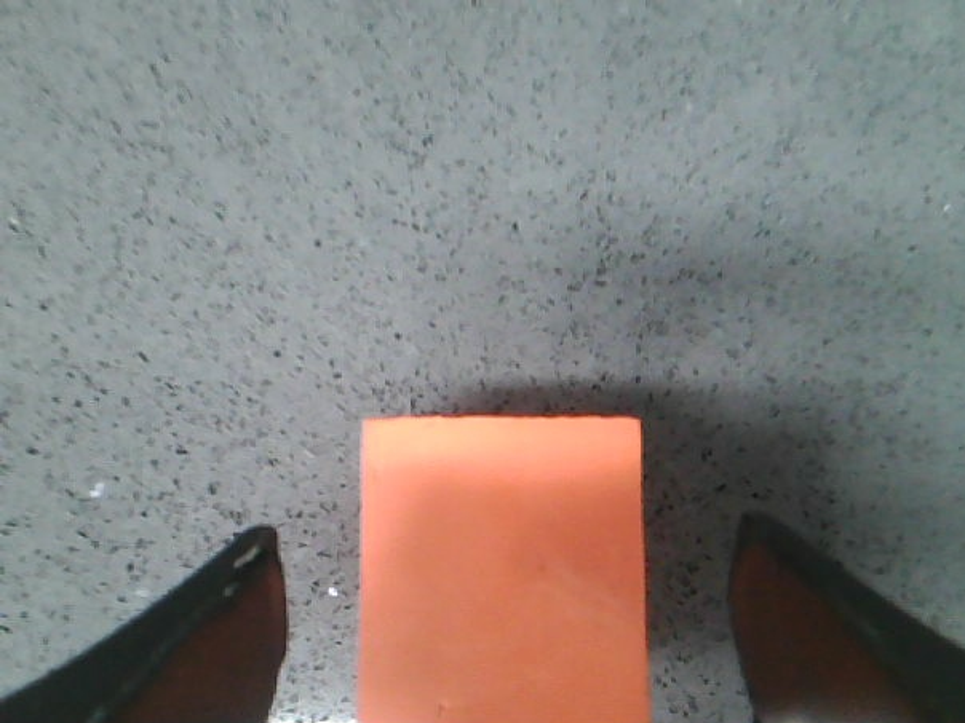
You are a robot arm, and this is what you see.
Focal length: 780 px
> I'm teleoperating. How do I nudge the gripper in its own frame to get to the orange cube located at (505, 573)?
0.3 centimetres to the left / 2.1 centimetres down / 3.1 centimetres forward
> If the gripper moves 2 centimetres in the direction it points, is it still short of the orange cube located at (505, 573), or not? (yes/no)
Yes
